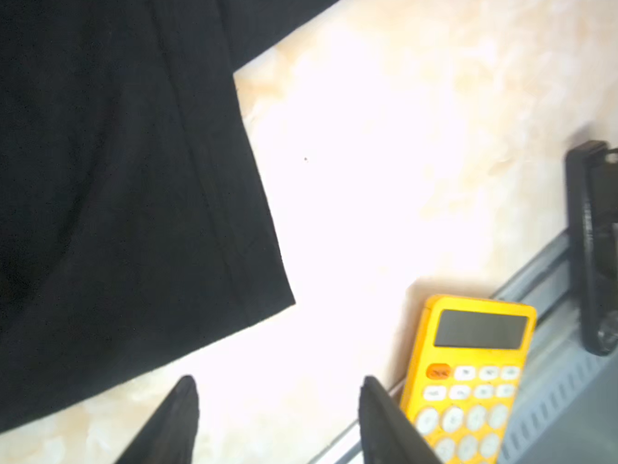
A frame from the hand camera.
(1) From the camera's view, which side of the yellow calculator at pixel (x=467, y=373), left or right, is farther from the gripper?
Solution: right
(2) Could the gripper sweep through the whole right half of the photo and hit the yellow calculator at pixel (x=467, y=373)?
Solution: yes
